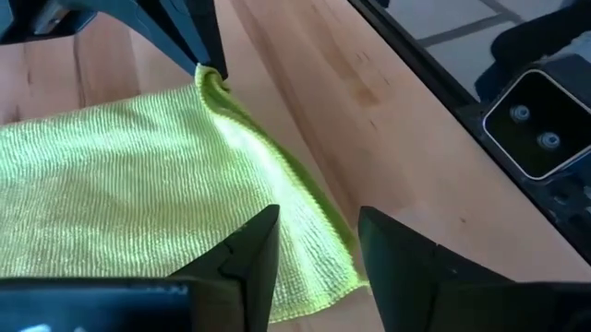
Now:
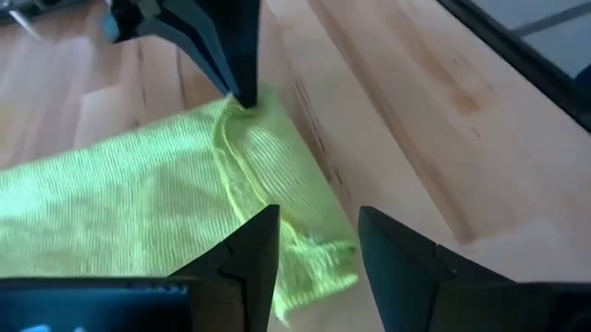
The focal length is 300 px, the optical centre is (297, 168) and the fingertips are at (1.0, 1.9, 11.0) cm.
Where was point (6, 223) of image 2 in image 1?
out of view
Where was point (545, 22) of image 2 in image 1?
[443, 36]
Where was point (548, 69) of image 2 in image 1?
[441, 75]
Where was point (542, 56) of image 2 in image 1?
[439, 65]
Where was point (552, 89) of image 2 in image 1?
[442, 92]
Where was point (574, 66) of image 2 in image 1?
[466, 76]
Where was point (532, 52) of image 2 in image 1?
[431, 60]
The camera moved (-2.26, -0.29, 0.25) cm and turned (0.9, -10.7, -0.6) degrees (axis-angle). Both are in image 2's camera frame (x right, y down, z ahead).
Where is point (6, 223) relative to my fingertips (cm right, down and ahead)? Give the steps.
Match in image 1: out of view, so can't triangulate
Depth by eye ≈ 18.4 cm
Right of the camera ≈ -18.1 cm
Down from the camera ≈ 3.4 cm
From the fingertips = (right, down, depth) − fingertips = (-18.1, 3.4, 18.4) − (1.0, 1.9, 11.0) = (-19.1, 1.5, 7.4) cm
Would the fingertips close on that exact spot? no
